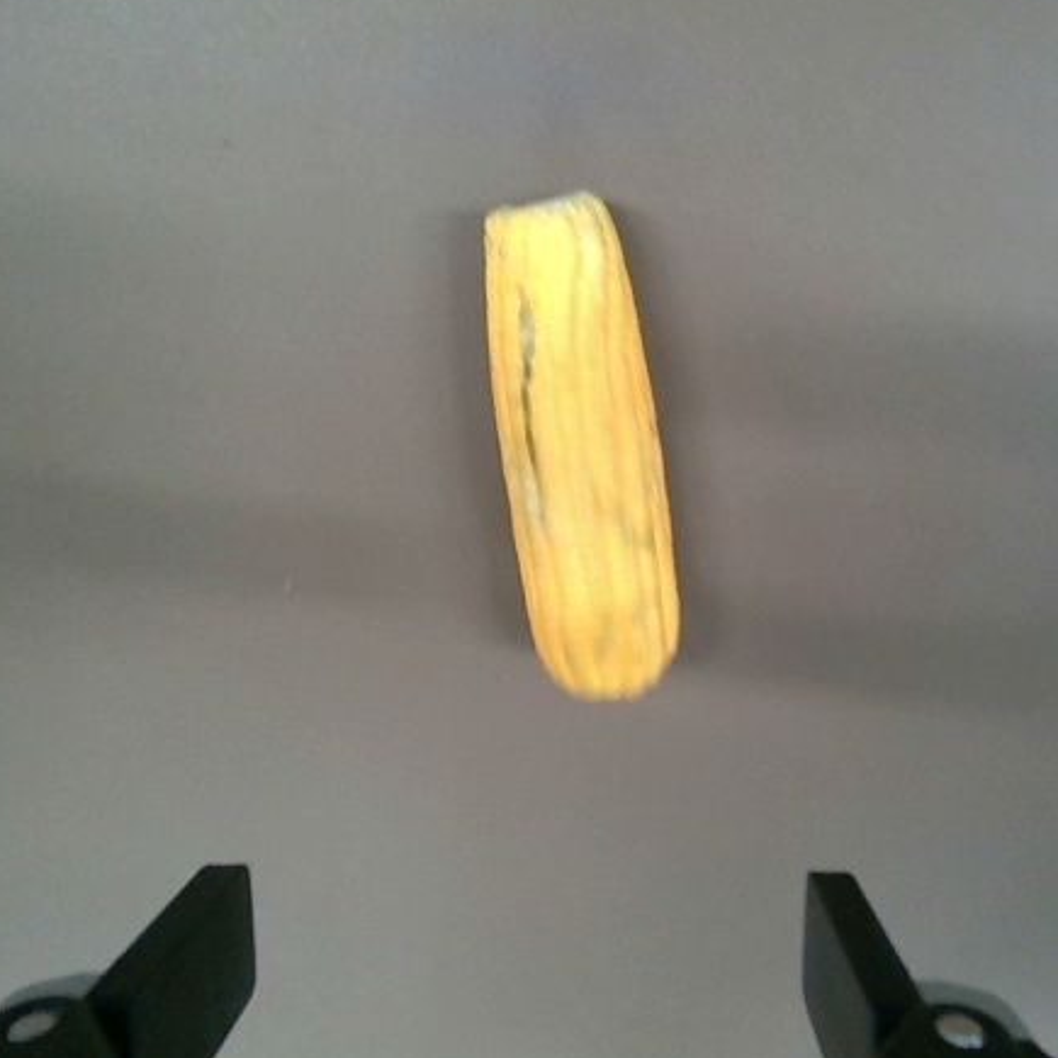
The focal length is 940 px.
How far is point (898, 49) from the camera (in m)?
0.270
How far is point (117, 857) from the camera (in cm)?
38.8
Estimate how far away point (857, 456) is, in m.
0.317
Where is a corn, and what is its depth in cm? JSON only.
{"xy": [582, 446], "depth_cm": 27.3}
